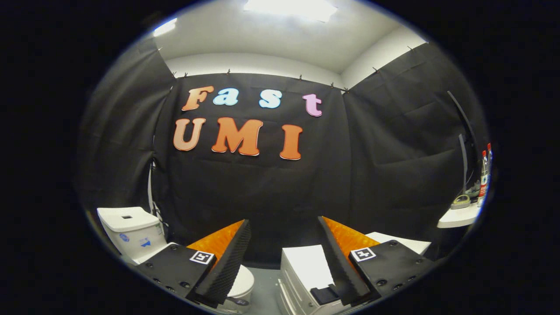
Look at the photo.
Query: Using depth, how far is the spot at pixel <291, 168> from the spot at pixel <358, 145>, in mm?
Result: 636 mm
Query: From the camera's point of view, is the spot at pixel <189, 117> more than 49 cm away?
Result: yes
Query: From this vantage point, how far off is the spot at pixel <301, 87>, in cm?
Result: 131.5 cm, roughly.
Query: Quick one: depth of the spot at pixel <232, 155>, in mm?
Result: 1078 mm or so.
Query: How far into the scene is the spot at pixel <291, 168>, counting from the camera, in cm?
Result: I'd estimate 115.1 cm.
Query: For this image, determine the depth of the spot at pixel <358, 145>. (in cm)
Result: Close to 112.3 cm.
